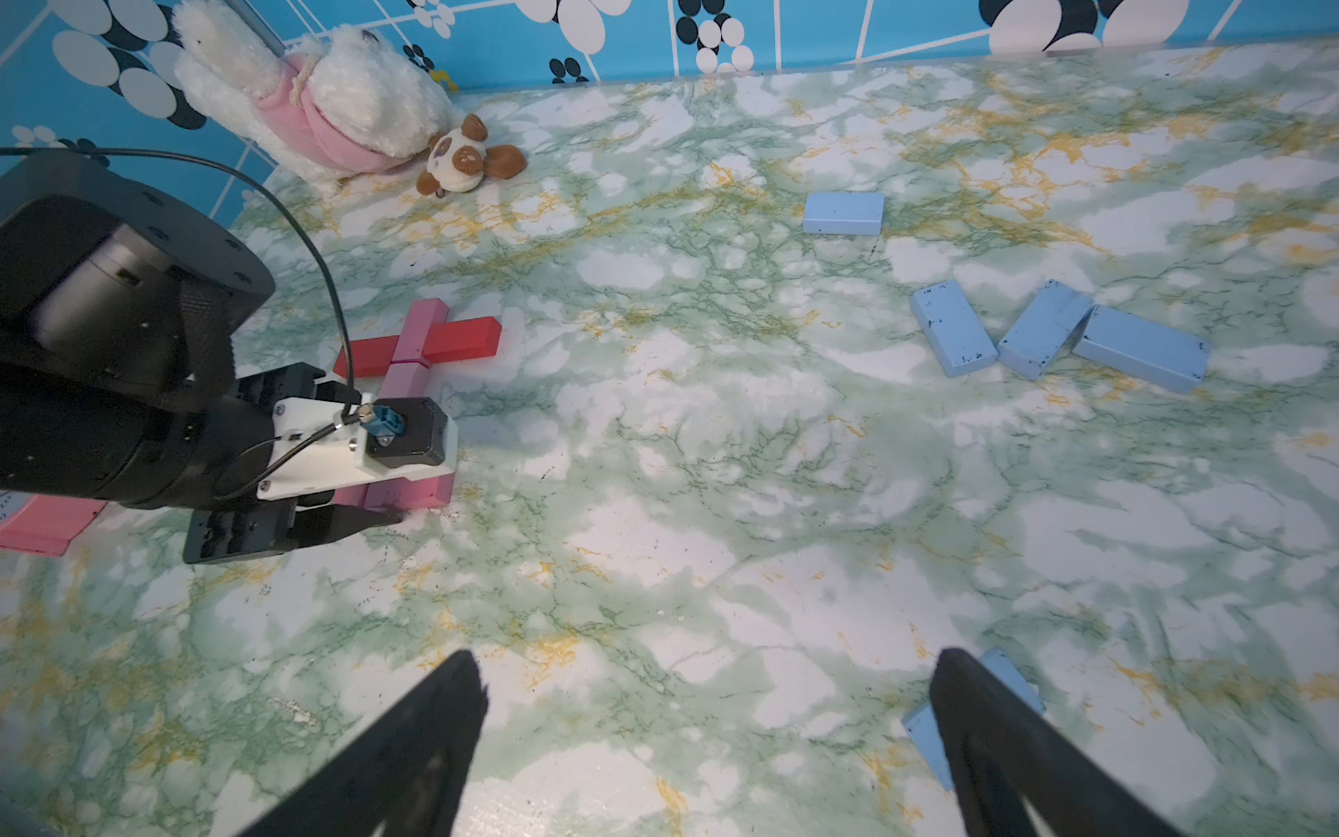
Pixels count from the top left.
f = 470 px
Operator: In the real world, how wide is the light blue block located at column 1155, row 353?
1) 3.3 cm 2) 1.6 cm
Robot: 1)
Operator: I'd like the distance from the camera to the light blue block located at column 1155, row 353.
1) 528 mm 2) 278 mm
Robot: 2)
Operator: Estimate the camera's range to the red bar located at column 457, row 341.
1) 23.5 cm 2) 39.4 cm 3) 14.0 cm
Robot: 2)
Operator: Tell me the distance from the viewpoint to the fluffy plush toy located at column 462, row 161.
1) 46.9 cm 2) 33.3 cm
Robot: 1)
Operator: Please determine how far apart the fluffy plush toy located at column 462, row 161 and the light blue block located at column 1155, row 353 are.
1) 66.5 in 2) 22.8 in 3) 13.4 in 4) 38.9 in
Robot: 2)
